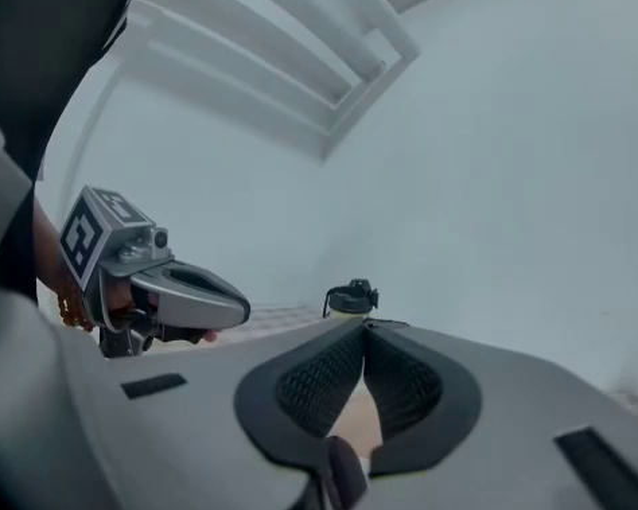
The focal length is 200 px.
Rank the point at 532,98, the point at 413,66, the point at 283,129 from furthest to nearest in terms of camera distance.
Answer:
1. the point at 283,129
2. the point at 413,66
3. the point at 532,98

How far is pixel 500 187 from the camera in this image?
0.36 m

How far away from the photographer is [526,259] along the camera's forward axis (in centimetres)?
31.2

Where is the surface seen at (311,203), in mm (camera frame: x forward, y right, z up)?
(981, -41, 248)

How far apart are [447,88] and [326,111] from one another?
70.3 centimetres

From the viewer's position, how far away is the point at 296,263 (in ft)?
3.14

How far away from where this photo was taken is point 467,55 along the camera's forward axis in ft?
1.25

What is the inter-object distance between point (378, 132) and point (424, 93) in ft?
0.78

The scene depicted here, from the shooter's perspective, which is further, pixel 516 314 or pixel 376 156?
pixel 376 156

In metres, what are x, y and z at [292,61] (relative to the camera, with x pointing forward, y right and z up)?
(0.749, -0.182, 0.939)

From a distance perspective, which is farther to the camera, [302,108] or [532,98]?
[302,108]

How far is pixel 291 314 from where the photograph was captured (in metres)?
0.83

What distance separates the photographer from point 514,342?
0.32 m

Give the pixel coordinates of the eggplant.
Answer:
(343, 472)

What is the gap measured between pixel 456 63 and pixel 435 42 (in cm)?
21.9

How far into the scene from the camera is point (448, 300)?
1.501 feet

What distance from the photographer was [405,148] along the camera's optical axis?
0.59m

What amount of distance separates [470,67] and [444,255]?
661mm
